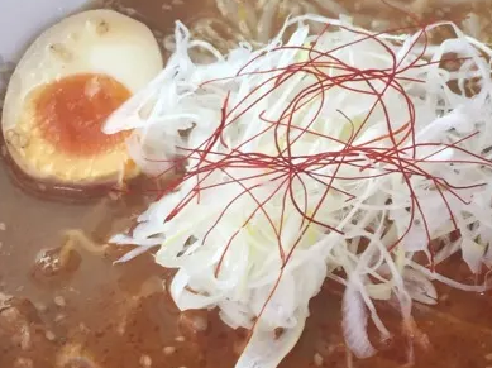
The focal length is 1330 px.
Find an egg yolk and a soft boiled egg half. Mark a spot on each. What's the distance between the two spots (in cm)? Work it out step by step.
Egg yolk: at (79, 113), depth ≈ 30.8 cm
Soft boiled egg half: at (77, 98), depth ≈ 30.8 cm
Offset across the image ≈ 0.4 cm
Depth offset = 30.8 − 30.8 = 0.0 cm
Distance = √(offset across the image² + depth offset²) = √(0.4² + 0.0²) = 0.4 cm
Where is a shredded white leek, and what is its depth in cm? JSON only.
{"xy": [343, 175], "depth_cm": 29.1}
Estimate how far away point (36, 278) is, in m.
0.29
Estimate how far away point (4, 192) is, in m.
0.30
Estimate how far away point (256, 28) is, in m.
0.33
